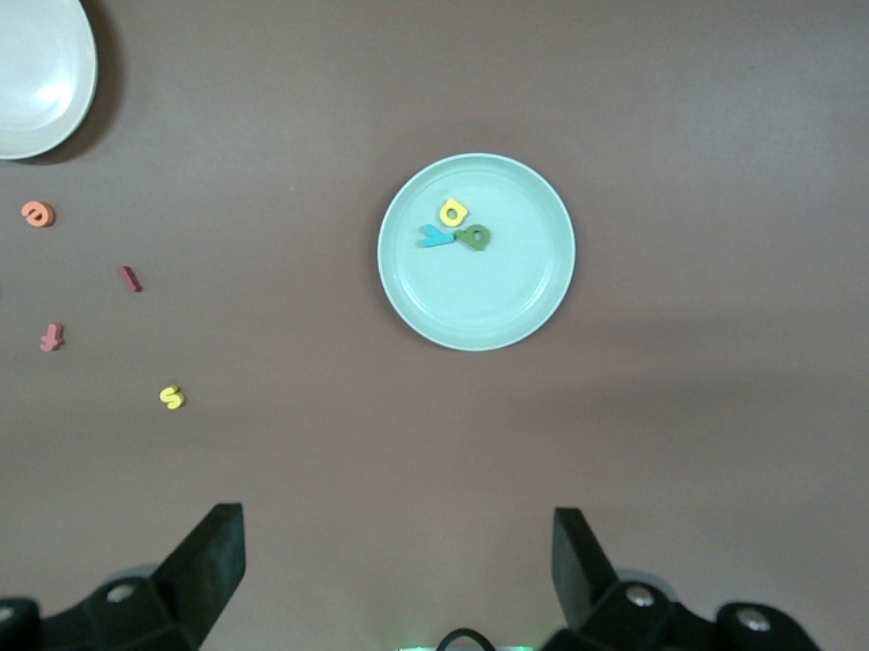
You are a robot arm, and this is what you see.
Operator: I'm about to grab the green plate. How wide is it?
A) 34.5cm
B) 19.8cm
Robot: B
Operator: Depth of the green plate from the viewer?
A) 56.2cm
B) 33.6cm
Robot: A
